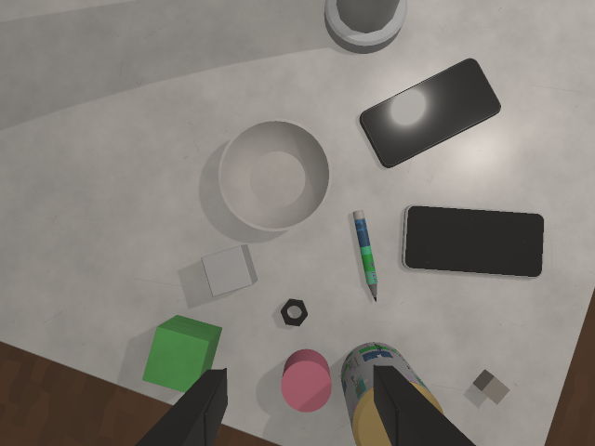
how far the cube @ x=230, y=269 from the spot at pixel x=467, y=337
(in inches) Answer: 10.5
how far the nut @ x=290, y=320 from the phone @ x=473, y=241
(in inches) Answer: 8.5
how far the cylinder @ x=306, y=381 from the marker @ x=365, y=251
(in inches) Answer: 5.7
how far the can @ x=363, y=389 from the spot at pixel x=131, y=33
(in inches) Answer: 17.7
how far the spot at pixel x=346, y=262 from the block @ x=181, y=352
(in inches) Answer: 7.6
